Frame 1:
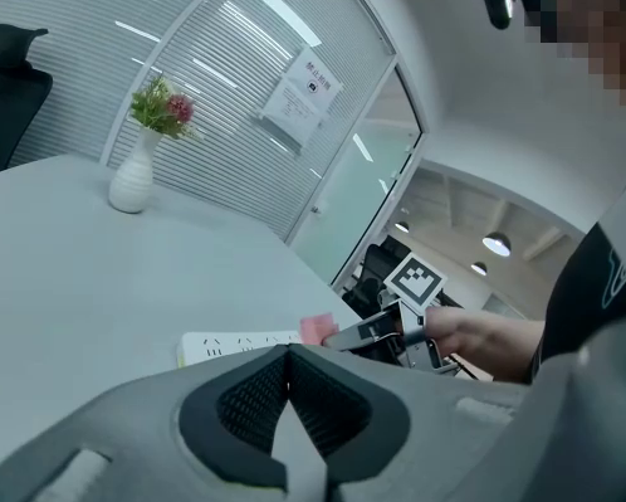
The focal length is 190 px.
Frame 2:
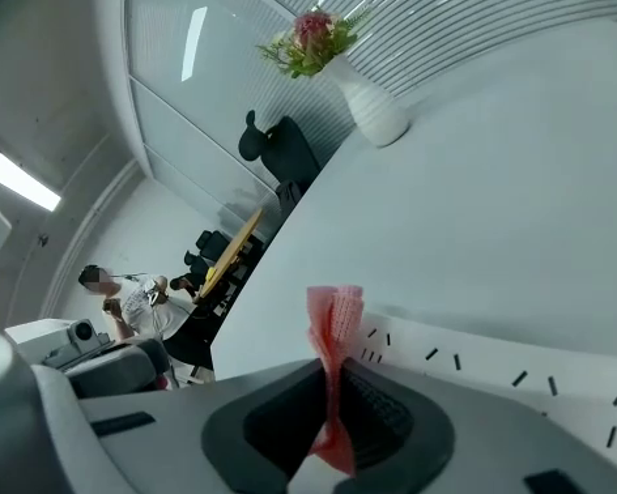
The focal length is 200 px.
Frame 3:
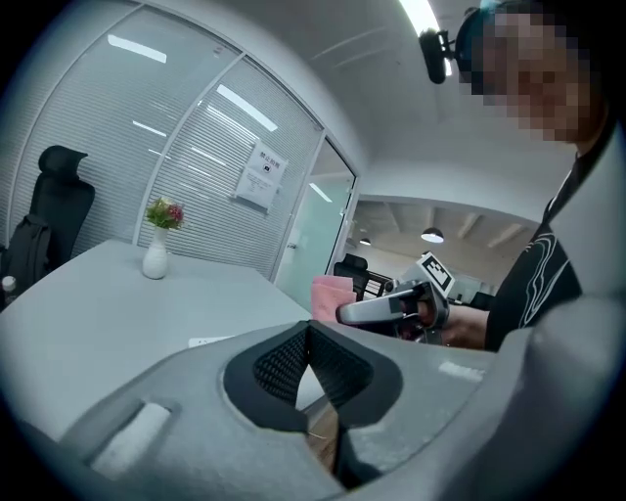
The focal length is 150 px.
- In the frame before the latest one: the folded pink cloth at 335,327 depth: 9 cm
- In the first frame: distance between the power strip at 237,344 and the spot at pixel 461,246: 549 cm
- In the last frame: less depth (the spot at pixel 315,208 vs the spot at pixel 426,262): The spot at pixel 426,262
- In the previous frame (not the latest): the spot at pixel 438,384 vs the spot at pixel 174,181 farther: The spot at pixel 174,181
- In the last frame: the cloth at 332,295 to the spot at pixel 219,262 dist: 113 cm
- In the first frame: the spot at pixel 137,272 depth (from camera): 22 cm
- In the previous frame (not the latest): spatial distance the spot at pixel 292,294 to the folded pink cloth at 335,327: 22 cm
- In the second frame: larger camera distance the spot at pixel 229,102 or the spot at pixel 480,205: The spot at pixel 229,102
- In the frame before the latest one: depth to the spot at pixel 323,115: 90 cm
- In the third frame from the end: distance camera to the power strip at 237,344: 20 cm
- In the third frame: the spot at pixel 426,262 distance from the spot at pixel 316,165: 208 cm
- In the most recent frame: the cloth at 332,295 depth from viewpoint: 17 cm
